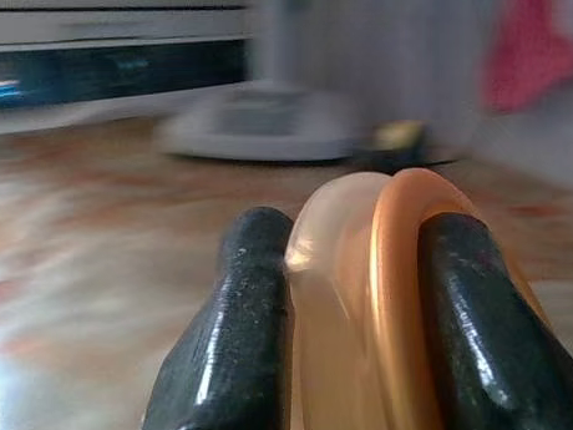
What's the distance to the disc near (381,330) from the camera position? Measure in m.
about 0.070 meters
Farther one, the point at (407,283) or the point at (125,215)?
the point at (125,215)
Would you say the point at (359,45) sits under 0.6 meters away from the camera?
no
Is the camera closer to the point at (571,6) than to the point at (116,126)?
yes
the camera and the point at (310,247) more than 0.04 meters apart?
yes
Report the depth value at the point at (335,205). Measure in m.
about 0.097 meters
